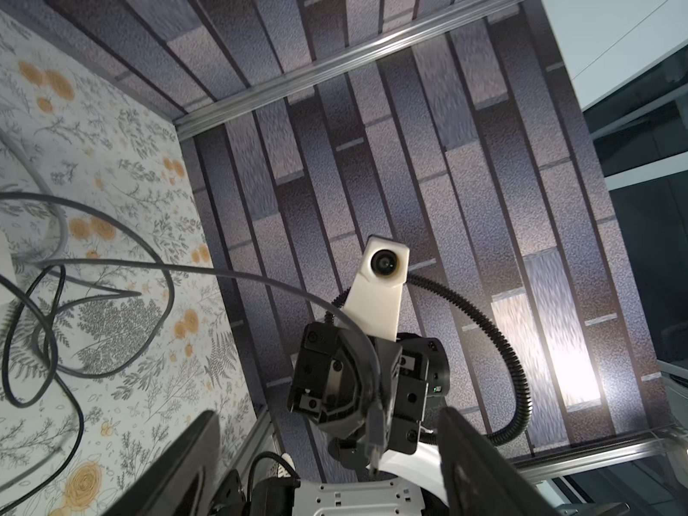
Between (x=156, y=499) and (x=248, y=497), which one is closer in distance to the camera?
(x=156, y=499)

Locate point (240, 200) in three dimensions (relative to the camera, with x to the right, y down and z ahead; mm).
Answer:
(-278, -143, 757)

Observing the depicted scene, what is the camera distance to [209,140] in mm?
762

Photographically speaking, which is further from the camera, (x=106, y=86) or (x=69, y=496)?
(x=106, y=86)

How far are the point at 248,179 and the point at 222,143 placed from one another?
11.7 cm

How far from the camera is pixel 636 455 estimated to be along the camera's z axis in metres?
0.699

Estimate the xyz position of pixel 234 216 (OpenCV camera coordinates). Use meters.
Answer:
(-0.295, -0.105, 0.758)

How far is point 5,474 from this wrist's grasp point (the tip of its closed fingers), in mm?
348

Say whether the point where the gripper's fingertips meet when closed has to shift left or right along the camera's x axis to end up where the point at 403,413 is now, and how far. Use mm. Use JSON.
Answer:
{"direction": "right", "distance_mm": 50}

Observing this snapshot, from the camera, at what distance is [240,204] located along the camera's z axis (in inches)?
29.79

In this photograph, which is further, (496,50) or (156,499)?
(496,50)

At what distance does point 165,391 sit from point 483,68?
921mm

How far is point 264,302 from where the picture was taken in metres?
0.754

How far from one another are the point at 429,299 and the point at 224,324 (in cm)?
49.8

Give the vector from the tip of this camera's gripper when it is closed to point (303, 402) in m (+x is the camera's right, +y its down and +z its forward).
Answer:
(-0.025, 0.054, 0.126)

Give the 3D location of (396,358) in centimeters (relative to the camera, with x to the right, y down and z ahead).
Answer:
(3.5, 6.4, 20.1)

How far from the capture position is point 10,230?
287 mm

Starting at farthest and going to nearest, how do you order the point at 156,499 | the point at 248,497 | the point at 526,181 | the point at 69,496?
the point at 526,181 → the point at 248,497 → the point at 69,496 → the point at 156,499

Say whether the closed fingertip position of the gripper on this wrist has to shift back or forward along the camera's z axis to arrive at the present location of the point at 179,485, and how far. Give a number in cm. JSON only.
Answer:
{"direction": "back", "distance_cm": 3.0}

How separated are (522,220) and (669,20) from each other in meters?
1.613

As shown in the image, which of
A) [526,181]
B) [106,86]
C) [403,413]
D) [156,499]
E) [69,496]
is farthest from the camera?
[526,181]

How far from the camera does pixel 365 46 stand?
0.715 metres

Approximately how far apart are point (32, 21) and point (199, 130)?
36.7 cm

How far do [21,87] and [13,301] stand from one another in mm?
261

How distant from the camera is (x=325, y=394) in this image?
21.5 cm

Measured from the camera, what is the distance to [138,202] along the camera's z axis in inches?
19.29

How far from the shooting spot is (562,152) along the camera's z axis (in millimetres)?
706
